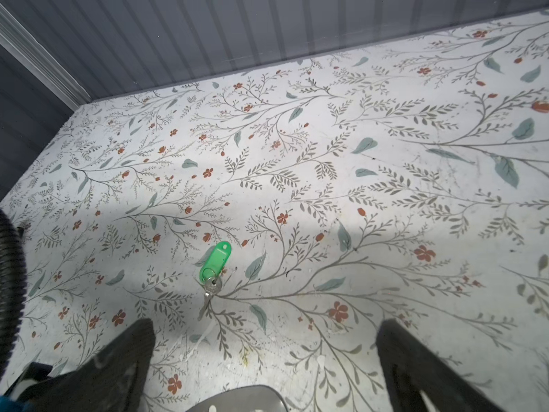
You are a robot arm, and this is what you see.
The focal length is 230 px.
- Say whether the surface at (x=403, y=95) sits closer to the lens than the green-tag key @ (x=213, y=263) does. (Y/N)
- N.
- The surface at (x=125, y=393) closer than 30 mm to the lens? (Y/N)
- N.
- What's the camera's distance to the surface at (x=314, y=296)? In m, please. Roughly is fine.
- 0.22 m.
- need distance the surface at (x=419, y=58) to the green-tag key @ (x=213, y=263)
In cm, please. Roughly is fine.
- 39 cm.
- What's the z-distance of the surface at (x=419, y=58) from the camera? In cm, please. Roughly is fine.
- 34 cm.
